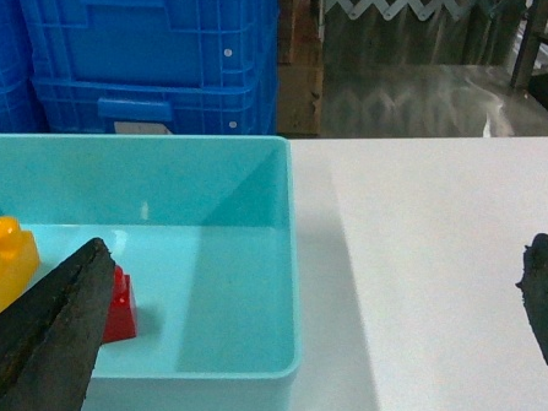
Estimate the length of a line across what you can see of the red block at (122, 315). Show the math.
True span ≈ 4.7 cm
Edges: (118, 340), (129, 277)
Span in pixels = √((129 − 118)² + (340 − 277)²) = 64 px
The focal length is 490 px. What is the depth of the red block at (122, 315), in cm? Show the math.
Distance from the camera = focal length × true span / span in pixels = 490 × 4.7 / 64 = 36.0 cm
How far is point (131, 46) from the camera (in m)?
0.648
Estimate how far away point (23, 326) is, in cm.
7.3
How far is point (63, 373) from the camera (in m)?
0.080
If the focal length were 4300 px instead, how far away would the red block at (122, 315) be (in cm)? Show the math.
Distance from the camera = focal length × true span / span in pixels = 4300 × 4.7 / 64 = 315.8 cm
